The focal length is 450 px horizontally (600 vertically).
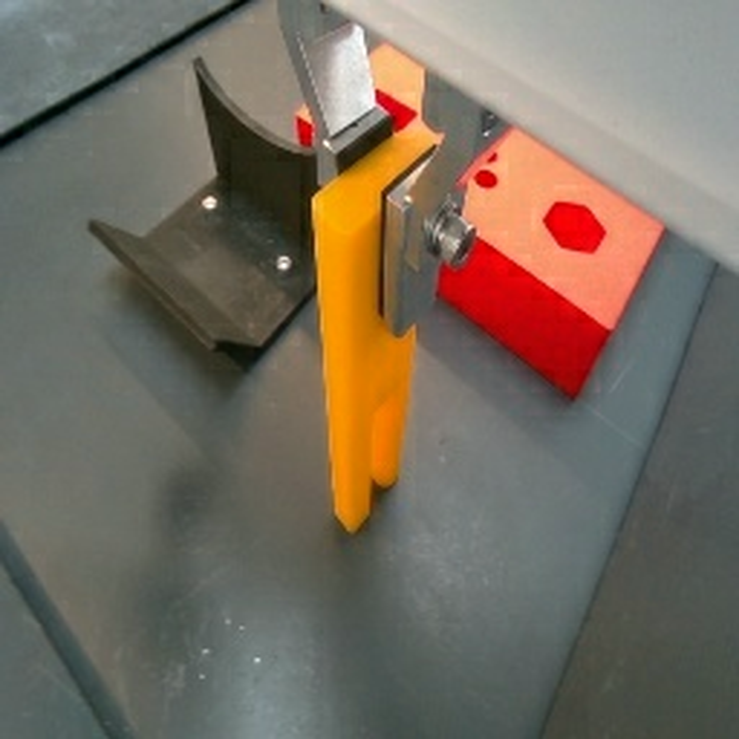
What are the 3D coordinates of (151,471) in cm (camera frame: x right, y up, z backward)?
(-11.6, -4.3, -24.8)

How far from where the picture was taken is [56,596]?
0.716 ft

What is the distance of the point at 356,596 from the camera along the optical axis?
22.0 centimetres

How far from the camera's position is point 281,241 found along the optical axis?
0.320 metres

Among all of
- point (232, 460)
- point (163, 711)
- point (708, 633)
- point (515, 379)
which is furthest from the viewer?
point (515, 379)

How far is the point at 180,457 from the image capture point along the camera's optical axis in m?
0.252

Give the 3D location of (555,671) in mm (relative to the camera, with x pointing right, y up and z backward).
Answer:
(90, -104, -205)

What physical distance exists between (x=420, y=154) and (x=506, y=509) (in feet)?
0.524

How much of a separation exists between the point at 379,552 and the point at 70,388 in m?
0.201

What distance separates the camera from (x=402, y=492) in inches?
9.60

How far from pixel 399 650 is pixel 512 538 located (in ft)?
0.239

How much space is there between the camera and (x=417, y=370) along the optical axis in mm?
280

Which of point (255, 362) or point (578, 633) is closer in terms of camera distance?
point (578, 633)

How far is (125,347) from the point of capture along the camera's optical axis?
0.286 metres

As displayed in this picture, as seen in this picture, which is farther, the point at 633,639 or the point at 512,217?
the point at 512,217

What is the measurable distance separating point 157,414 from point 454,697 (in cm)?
19.6

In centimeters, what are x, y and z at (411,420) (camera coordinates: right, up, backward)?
(2.9, -2.2, -26.4)

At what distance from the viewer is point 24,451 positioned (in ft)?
0.830

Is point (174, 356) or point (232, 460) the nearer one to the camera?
point (232, 460)

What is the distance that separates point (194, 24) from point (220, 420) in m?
0.370

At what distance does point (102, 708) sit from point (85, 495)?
8.3 centimetres

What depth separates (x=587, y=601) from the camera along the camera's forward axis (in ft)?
0.719

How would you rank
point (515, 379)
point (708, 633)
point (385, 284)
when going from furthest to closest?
point (515, 379) → point (708, 633) → point (385, 284)
